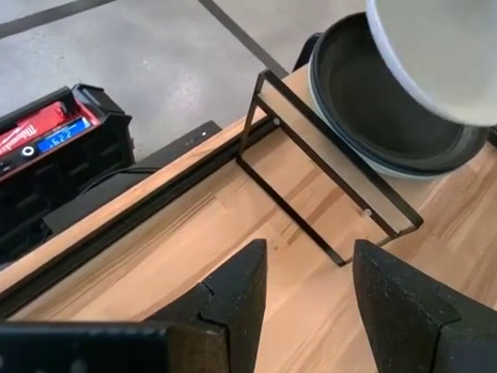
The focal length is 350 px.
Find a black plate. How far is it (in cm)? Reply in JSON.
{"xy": [420, 144], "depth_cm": 35.1}
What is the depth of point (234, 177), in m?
0.47
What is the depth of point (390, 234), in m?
0.34
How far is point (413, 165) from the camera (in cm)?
32.6
